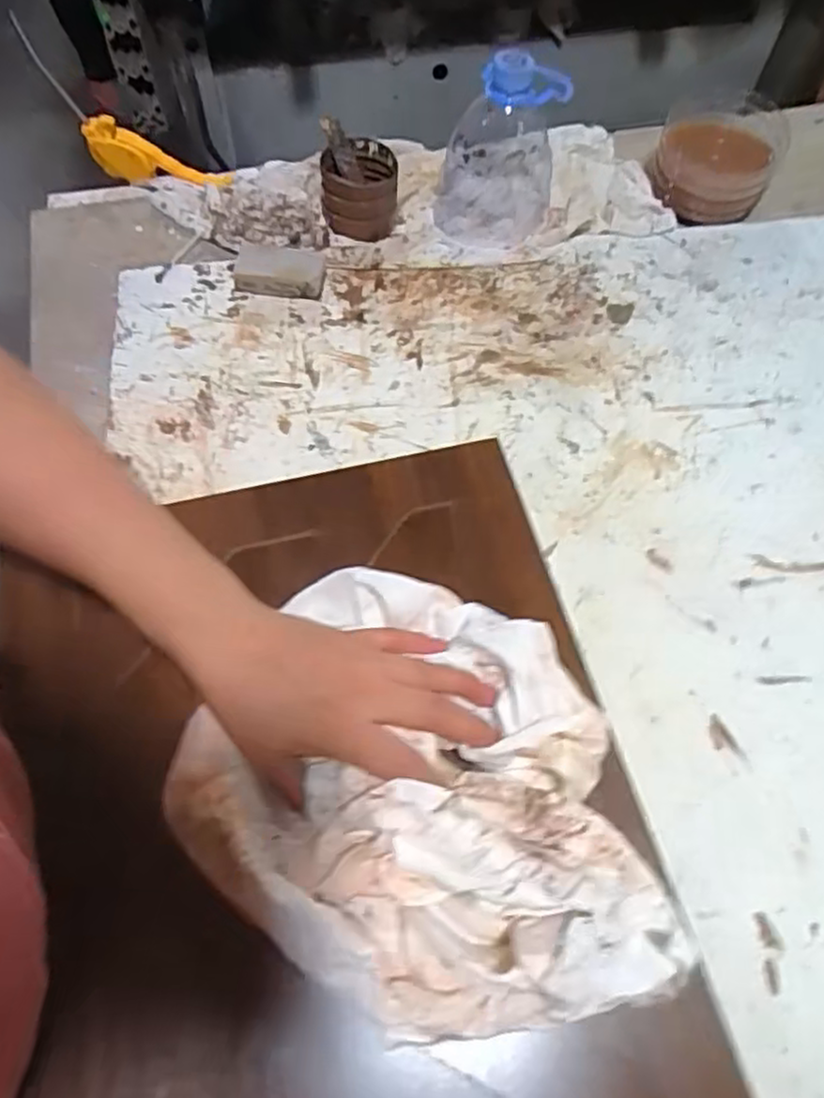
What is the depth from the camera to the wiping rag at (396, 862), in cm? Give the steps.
Opposite edges: (284, 606), (682, 984)
True size across the line of sight ≈ 27.1 cm
Apparent size = √((682 − 284)² + (984 − 606)²) = 549 px
Focal length ≈ 710 px
Distance = focal length × true size / apparent size = 710 × 27.1 / 549 = 35.0 cm
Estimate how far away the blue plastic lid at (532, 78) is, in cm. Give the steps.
Opposite edges: (482, 80), (570, 78)
True size across the line of sight ≈ 6.8 cm
Apparent size = √((570 − 482)² + (80 − 78)²) = 88 px
Distance = focal length × true size / apparent size = 710 × 6.8 / 88 = 54.9 cm
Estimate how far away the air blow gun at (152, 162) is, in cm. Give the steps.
Opposite edges: (85, 120), (225, 186)
True size across the line of sight ≈ 14.2 cm
Apparent size = √((225 − 85)² + (186 − 120)²) = 155 px
Distance = focal length × true size / apparent size = 710 × 14.2 / 155 = 65.0 cm
